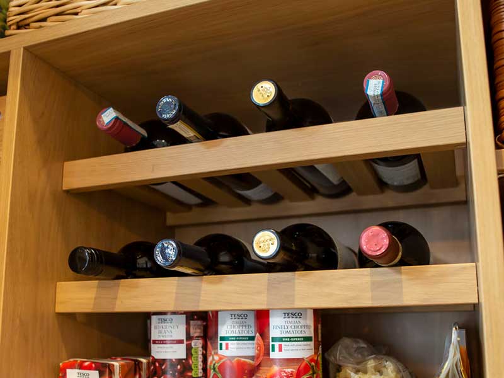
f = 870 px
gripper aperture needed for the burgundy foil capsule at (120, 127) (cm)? 2.5 centimetres
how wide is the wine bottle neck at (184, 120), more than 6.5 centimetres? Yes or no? no
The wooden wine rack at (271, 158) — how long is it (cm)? 42.8 centimetres
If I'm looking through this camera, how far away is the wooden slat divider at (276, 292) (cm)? 87.0 centimetres
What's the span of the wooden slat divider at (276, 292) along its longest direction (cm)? 41.4 centimetres
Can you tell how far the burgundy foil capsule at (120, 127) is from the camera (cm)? 93.7 centimetres
